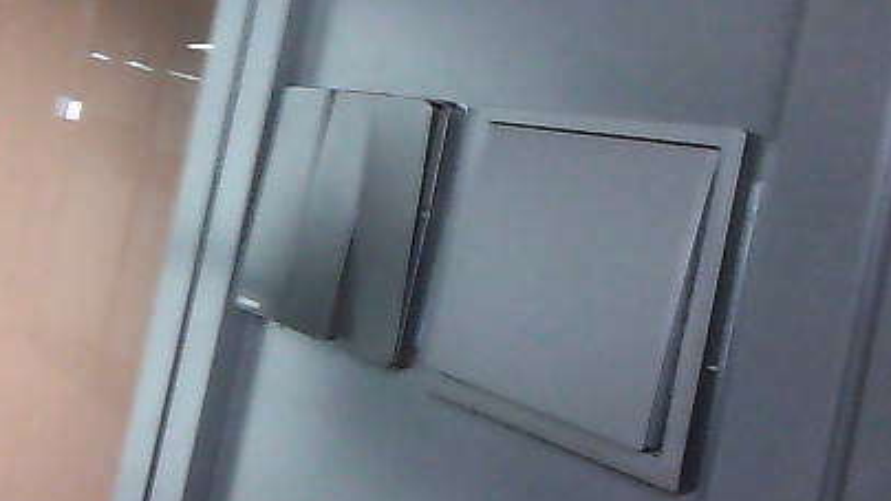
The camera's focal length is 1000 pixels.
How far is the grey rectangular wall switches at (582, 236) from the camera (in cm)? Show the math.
True size: about 8.6 cm
Opposite edges: (543, 437), (605, 125)
Apparent size = sqrt((605 - 543)^2 + (437 - 125)^2) = 318 px
Depth = focal length * true size / apparent size = 1000 * 8.6 / 318 = 27.0 cm
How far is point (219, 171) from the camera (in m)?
0.391
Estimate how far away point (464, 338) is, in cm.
29.4
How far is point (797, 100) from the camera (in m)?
0.236
